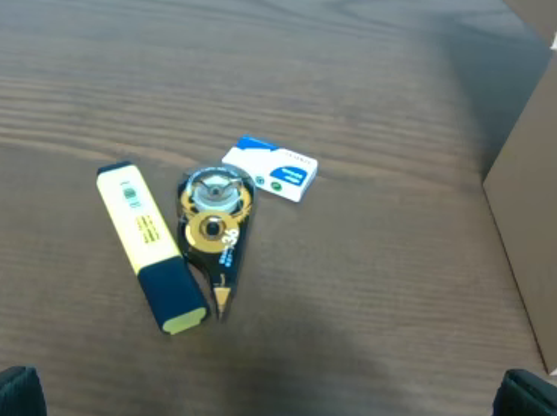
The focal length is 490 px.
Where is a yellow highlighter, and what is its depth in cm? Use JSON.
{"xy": [178, 306], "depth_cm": 23.3}
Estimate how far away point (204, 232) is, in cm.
26.6
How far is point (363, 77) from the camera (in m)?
0.403
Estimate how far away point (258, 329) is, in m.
0.243
